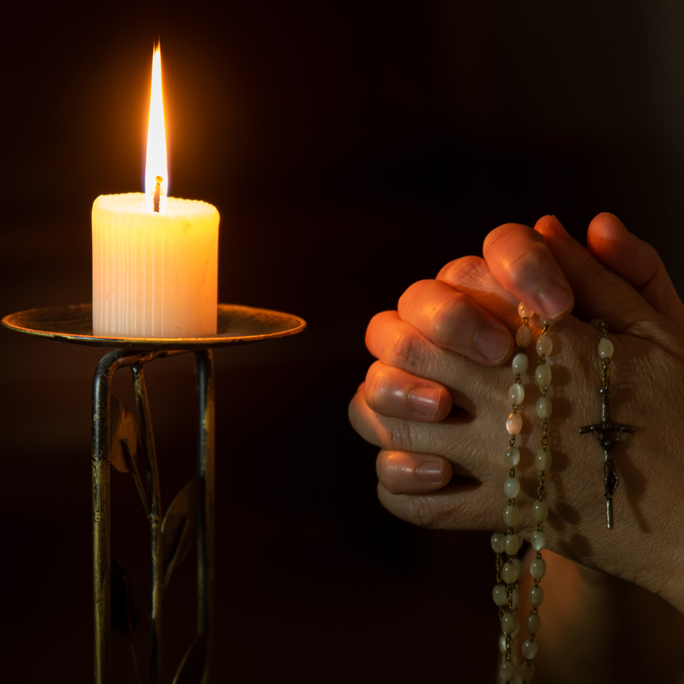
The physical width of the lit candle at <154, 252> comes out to 4 cm.
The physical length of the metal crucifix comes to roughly 5 cm.
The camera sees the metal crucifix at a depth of 32 cm.
